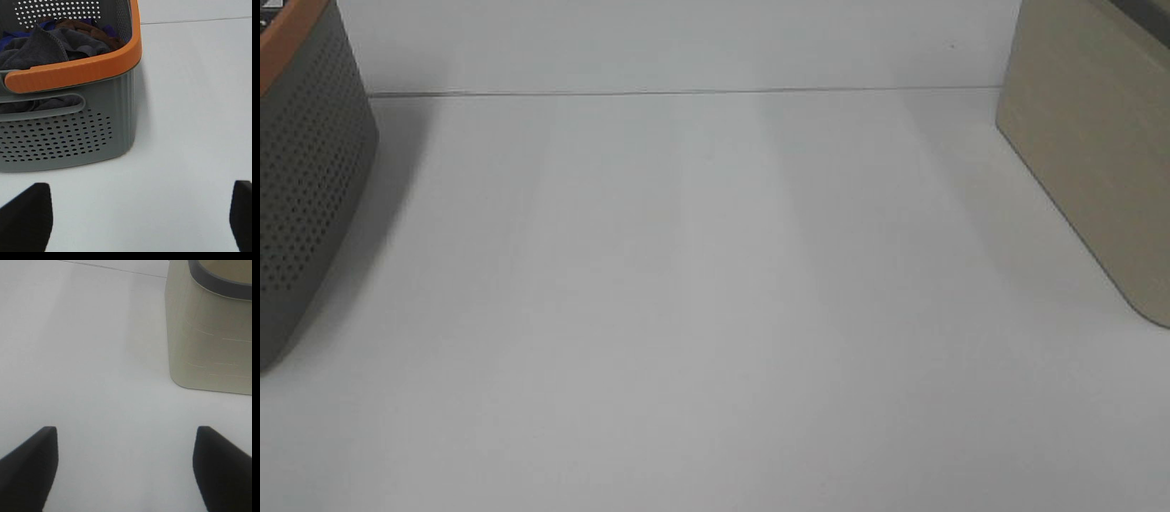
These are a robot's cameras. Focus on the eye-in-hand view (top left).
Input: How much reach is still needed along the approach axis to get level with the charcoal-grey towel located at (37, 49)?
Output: roughly 34.8 cm
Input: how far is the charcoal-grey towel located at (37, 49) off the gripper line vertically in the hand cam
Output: up: 2.7 cm
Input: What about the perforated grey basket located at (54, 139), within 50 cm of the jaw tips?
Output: yes
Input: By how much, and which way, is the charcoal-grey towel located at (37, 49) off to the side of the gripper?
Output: left: 15.0 cm
